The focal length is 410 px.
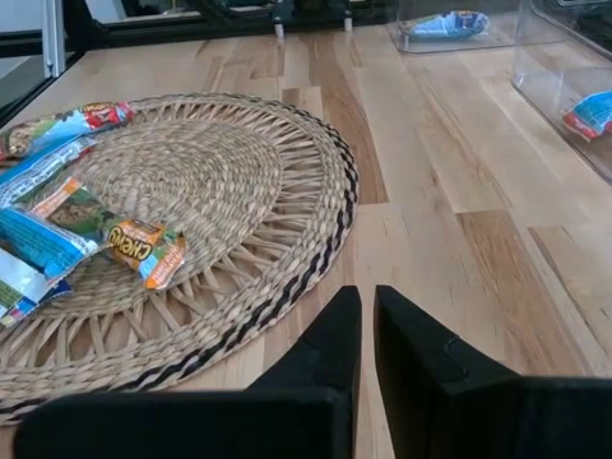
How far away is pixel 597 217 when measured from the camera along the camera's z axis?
0.28 meters

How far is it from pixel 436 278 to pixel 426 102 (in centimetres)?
24.7

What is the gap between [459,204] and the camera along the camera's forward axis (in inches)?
11.99

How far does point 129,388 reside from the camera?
0.709ft

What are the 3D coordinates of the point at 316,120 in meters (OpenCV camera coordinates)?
(0.011, -0.110, 0.415)

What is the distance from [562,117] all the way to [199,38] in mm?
549

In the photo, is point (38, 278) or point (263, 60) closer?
point (38, 278)

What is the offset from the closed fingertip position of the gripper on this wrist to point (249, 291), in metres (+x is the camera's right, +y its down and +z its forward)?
(-0.050, 0.019, 0.147)

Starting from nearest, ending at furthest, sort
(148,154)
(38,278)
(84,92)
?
(38,278)
(148,154)
(84,92)

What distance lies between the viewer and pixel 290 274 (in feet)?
0.86

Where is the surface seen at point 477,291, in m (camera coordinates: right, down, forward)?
(0.104, 0.037, 0.244)

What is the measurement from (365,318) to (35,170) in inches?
14.11

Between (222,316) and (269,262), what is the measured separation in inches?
1.92

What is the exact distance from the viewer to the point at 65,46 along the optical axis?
0.66m

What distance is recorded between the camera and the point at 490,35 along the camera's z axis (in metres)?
0.55

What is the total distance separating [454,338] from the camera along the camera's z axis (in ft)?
0.24

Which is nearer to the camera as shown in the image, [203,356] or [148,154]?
[203,356]

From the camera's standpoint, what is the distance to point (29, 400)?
0.22 meters

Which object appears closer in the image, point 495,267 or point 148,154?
point 495,267

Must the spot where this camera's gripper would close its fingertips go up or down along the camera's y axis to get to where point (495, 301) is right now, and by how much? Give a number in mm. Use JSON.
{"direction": "down", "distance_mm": 24}

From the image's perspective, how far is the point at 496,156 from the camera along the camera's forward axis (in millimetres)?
347

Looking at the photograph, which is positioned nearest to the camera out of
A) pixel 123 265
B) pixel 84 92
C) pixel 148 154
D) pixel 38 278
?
pixel 38 278

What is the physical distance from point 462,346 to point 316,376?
0.088 feet

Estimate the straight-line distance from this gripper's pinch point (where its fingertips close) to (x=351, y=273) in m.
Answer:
0.16

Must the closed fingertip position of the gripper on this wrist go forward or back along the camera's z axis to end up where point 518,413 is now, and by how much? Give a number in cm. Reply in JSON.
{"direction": "back", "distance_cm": 7.1}

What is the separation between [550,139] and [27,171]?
449 mm

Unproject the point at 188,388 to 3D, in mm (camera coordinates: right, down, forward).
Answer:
(-61, 82, 215)
